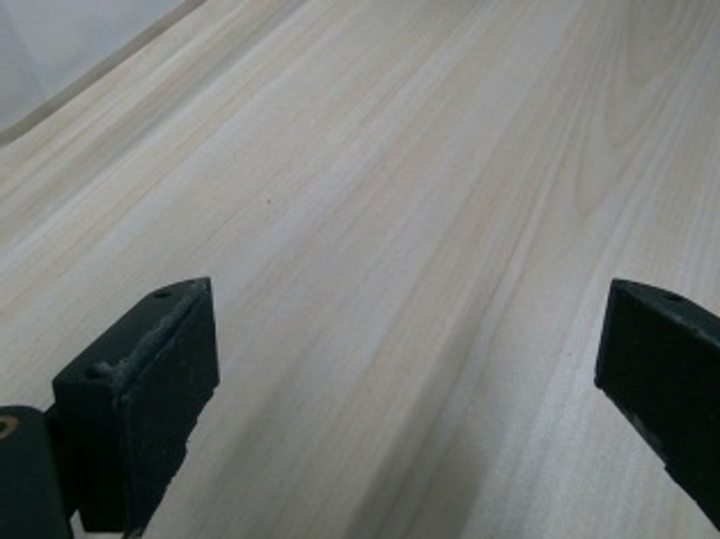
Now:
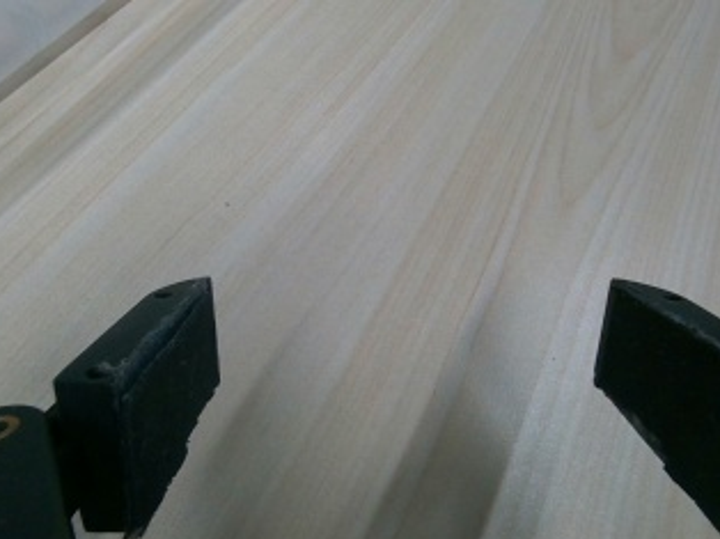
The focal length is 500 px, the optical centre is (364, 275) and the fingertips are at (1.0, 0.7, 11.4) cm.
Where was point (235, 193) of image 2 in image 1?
[275, 192]
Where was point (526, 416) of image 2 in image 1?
[542, 406]
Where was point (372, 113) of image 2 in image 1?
[403, 124]
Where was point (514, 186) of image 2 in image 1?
[534, 195]
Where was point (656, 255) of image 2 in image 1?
[667, 265]
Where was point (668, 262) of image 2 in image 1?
[678, 271]
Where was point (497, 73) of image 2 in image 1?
[519, 92]
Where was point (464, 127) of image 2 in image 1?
[488, 140]
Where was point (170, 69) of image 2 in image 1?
[220, 78]
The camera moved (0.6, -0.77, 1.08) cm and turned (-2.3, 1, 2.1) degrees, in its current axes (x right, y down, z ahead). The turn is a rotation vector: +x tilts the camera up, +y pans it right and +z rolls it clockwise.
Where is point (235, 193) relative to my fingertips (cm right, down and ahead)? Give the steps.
Match in image 1: (275, 192)
Lens distortion: small
With the camera's turn undone = (275, 192) rotated by (2.3, -1, -2.1) degrees = (262, 174)
Shift in x = 262 - 235 = 27 px
Pixels from centre = 262 - 364 = -102 px
Depth = (focal length × move right - pixels from centre × move ahead) / shift = (500 × 0.6 - (-102) × 1.08) / 27 = (300 - (-110.16)) / 27 = 410.16 / 27 = 15.2 cm
Right of the camera = (x - centre x) × depth / focal length = (235 - 364) × 15.2 / 500 = -3.9 cm
Down from the camera = (y - centre y) × depth / focal length = (193 - 275) × 15.2 / 500 = -2.5 cm
From the fingertips = (right, down, depth) - fingertips = (-3.9, -2.5, 15.2) - (1.0, 0.7, 11.4) = (-4.9, -3.2, 3.8) cm
Between the fingers? no
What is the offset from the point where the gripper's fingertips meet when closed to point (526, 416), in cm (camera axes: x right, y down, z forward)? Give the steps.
Match in image 1: (542, 406)
Lens distortion: small
With the camera's turn undone = (542, 406) rotated by (2.3, -1, -2.1) degrees = (535, 378)
Shift in y = 378 - 416 = -38 px
Pixels from centre = 378 - 275 = 103 px
Depth = (focal length × move down - pixels from centre × move ahead) / shift = (500 × (-0.77) - 103 × 1.08) / (-38) = (-385 - 111.24) / (-38) = -496.24 / (-38) = 13.1 cm
Right of the camera = (x - centre x) × depth / focal length = (526 - 364) × 13.1 / 500 = 4.2 cm
Down from the camera = (y - centre y) × depth / focal length = (416 - 275) × 13.1 / 500 = 3.7 cm
From the fingertips = (right, down, depth) - fingertips = (4.2, 3.7, 13.1) - (1.0, 0.7, 11.4) = (3.2, 3.0, 1.7) cm
Between the fingers? no
